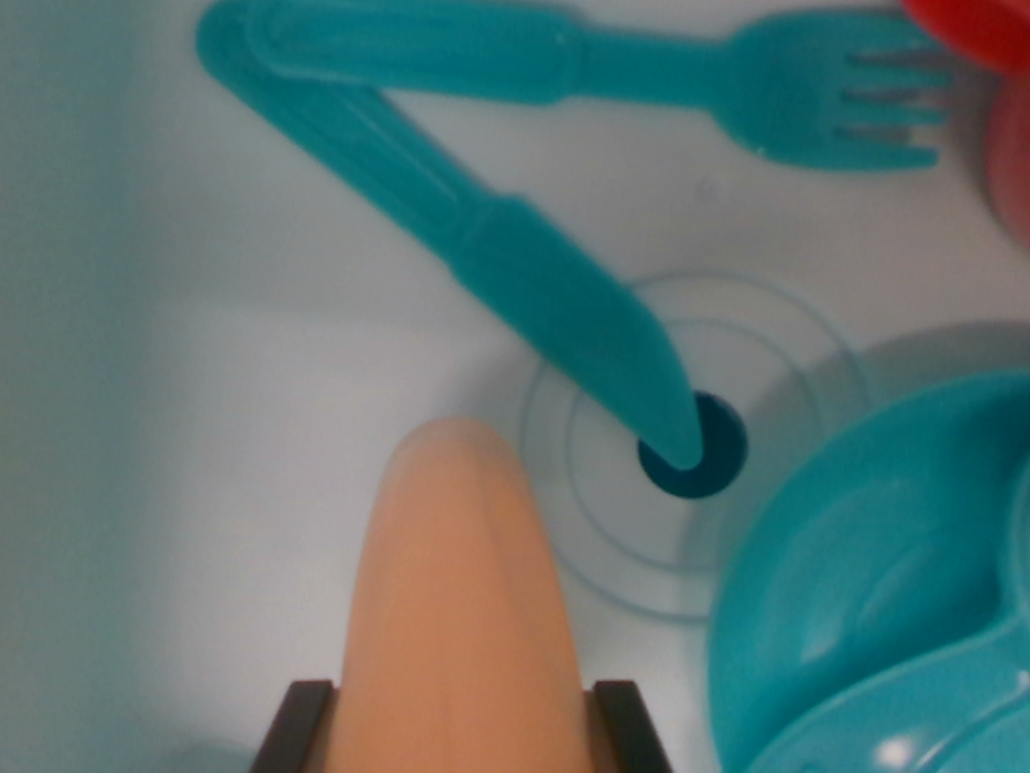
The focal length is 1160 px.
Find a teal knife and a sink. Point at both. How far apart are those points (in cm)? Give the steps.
Teal knife: at (481, 249), depth ≈ 19.1 cm
Sink: at (81, 334), depth ≈ 17.2 cm
Difference across the image ≈ 6.1 cm
Depth difference = 19.1 − 17.2 = 1.9 cm
Distance = √(difference across the image² + depth difference²) = √(6.1² + 1.9²) = 6.4 cm
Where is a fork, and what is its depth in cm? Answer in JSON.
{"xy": [767, 77], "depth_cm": 18.5}
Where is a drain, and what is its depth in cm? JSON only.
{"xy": [720, 460], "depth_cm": 19.6}
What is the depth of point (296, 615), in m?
0.20
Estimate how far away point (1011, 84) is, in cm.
16.7
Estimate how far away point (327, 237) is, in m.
0.19
